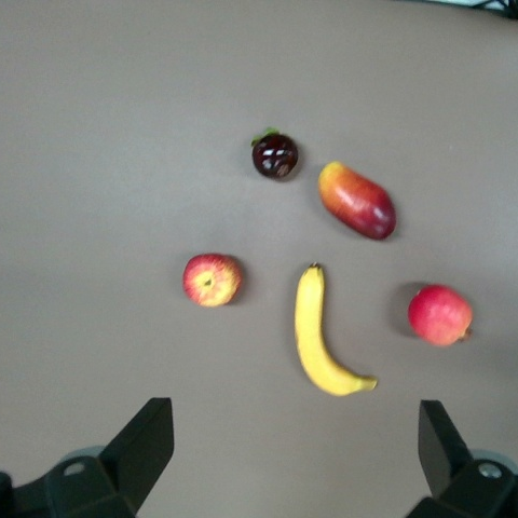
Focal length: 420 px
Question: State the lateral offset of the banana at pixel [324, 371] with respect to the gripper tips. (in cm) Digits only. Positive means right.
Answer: +1.3

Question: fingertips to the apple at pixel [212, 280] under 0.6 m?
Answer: Yes

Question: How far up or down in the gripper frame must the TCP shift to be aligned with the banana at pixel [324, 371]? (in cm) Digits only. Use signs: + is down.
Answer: +11.9

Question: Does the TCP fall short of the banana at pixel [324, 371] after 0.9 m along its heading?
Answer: No

